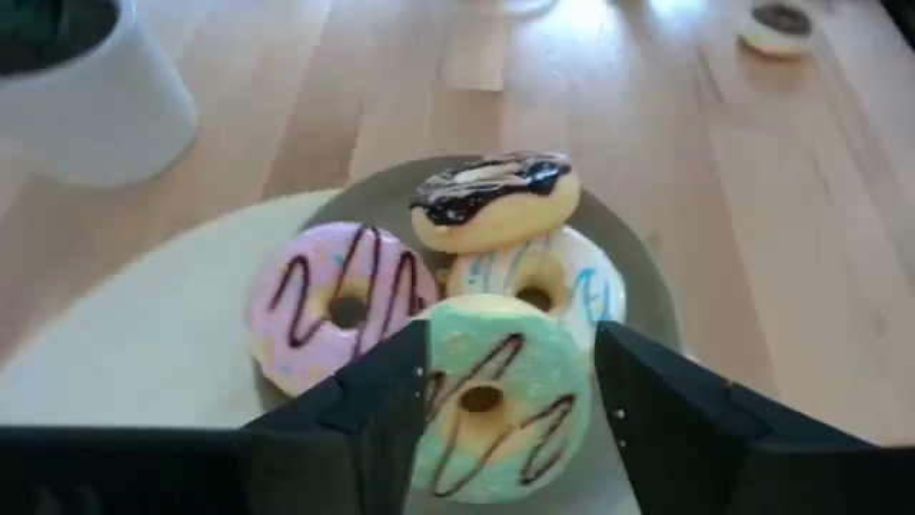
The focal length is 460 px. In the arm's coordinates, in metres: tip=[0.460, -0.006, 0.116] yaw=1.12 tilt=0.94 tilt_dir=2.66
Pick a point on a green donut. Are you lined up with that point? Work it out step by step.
Green donut: at (509, 385)
Spot straight below the gripper: (481, 423)
Offset right in the picture ≈ 0.010 m
Offset up in the picture ≈ 0.010 m
Picture right, in the arm's axes = (cos(yaw), sin(yaw)) = (cos(1.12), sin(1.12)) = (0.436, 0.900)
Picture up, in the arm's axes = (-sin(yaw), cos(yaw)) = (-0.900, 0.436)
Move = offset right × picture right + offset up × picture up = 0.010 × (0.436, 0.900) + 0.010 × (-0.900, 0.436) = (-0.005, 0.013) m
Target = tip + move = (0.460, -0.006) + (-0.005, 0.013) = (0.455, 0.007) m
Distance to move = √((-0.005)² + 0.013²) = 0.014 m
Lined up (within 0.02 m)? 0.014 < 0.02, so yes
